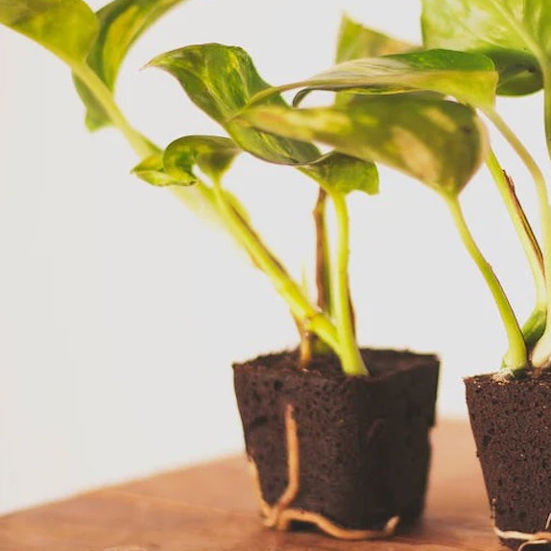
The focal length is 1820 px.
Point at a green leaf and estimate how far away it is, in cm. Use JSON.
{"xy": [389, 133], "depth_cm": 37.8}
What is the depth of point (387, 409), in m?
0.442
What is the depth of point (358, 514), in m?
0.444
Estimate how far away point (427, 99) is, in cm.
38.4
